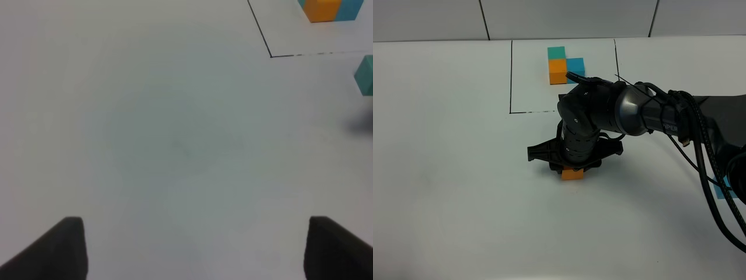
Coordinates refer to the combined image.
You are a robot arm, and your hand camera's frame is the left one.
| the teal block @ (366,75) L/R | right |
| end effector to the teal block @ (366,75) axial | 34.1 cm |
